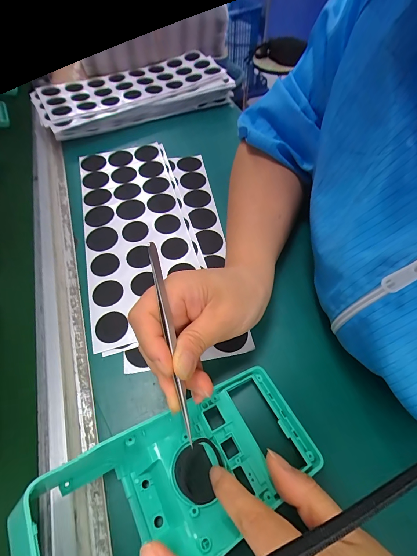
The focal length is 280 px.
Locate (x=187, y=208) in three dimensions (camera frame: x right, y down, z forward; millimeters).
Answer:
(-26, -85, 350)

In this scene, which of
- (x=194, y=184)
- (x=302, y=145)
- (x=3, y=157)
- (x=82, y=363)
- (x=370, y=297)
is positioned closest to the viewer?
(x=370, y=297)

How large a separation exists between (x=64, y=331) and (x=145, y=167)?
0.250m

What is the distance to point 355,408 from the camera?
0.772ft

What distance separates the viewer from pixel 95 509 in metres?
0.194

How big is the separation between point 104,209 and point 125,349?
184mm

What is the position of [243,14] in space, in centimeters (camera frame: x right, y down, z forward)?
(15.9, -119.3, 129.1)

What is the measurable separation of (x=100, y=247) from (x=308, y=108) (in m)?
0.249

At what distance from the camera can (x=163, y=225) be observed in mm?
332

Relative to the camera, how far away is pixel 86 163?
0.408m

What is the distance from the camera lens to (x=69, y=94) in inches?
18.00

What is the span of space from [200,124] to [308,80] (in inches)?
10.79

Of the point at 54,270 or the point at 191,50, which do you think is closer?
the point at 54,270

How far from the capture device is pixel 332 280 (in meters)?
0.220

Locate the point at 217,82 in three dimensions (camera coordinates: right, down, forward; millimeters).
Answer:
(16, -328, 478)

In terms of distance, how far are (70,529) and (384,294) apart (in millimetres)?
256

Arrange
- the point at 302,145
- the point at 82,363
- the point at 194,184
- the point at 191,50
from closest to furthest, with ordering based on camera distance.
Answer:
1. the point at 82,363
2. the point at 302,145
3. the point at 194,184
4. the point at 191,50

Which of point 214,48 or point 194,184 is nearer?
point 194,184

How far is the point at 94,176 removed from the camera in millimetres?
395

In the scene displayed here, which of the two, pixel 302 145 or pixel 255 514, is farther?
pixel 302 145

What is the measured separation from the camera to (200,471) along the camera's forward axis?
0.192 metres

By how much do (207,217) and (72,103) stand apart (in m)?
0.312

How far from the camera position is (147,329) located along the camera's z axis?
0.564 feet
